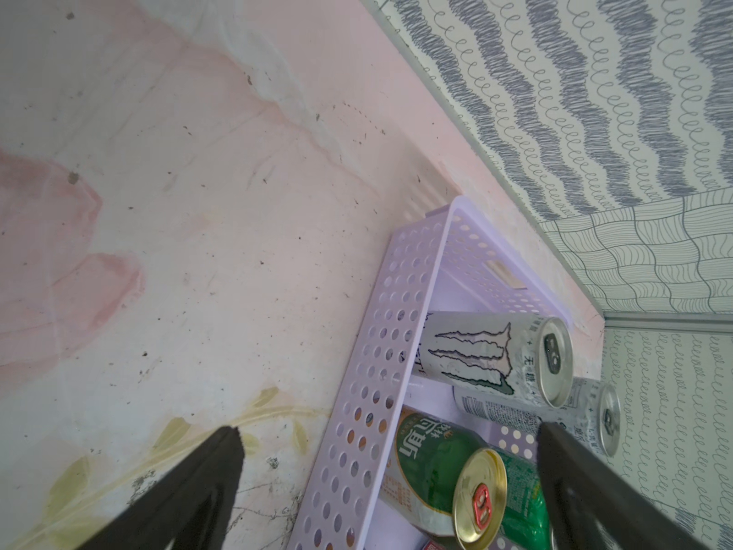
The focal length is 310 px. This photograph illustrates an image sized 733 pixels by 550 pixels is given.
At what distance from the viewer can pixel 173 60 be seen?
0.691 feet

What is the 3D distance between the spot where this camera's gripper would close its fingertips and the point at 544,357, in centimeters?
14.1

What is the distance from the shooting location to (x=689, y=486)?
54.0 cm

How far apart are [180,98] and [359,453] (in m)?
0.251

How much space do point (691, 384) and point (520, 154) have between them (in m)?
0.600

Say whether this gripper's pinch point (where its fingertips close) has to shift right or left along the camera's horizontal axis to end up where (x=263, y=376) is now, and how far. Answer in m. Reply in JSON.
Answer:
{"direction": "left", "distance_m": 0.081}

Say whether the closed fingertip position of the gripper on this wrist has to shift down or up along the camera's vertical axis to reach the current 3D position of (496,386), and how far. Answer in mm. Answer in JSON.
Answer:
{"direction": "down", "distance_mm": 22}

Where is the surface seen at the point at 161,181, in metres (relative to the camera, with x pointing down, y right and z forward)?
(-0.055, -0.128, 0.203)

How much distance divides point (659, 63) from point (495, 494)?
1.305 ft

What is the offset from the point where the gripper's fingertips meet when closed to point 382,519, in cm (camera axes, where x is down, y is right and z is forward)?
(16.0, 0.8, 18.8)

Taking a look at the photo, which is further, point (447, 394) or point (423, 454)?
point (447, 394)

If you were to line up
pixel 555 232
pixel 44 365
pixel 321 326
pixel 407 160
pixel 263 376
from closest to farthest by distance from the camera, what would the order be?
pixel 44 365
pixel 263 376
pixel 321 326
pixel 407 160
pixel 555 232

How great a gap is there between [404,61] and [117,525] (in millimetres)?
398

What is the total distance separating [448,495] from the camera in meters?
0.178

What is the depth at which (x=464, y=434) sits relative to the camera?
20.3 centimetres

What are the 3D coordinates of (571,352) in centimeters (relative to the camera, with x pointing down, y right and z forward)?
(5.1, 14.6, 20.9)

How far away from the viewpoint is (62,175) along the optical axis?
17.7cm

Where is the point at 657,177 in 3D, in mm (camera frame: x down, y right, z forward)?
(-122, 389, 380)

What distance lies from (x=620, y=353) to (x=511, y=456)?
60.8cm

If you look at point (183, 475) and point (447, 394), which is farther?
point (447, 394)

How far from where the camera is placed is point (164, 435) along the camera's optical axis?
197 mm

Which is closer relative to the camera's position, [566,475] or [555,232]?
[566,475]

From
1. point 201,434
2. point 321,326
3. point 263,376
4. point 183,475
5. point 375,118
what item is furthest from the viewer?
point 375,118

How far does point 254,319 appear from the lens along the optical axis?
23.1 centimetres

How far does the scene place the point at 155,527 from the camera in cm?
6.7

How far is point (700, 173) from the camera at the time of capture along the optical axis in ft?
1.161

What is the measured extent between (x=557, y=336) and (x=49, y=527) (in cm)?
30.0
